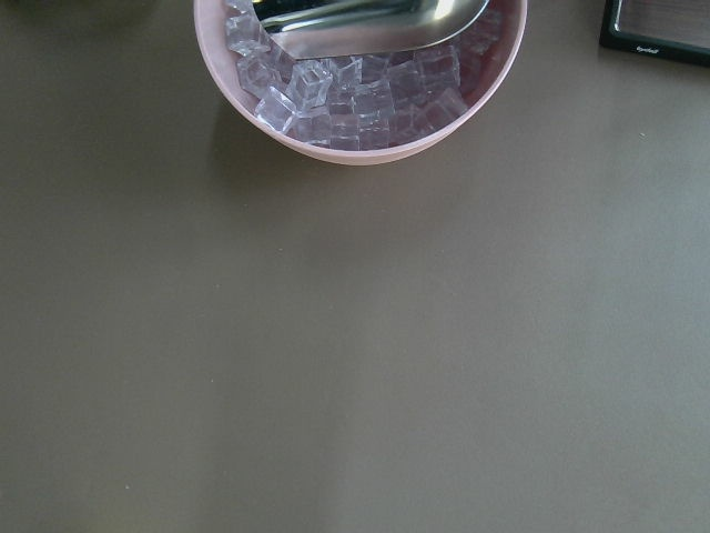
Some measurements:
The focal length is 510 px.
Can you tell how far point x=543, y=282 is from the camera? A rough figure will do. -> Approx. 38 cm.
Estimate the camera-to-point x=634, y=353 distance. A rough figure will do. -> Approx. 37 cm.
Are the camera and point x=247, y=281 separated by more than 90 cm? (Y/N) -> N.
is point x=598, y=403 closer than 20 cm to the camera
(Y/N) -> N.
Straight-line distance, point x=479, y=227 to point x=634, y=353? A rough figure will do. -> Approx. 14 cm.
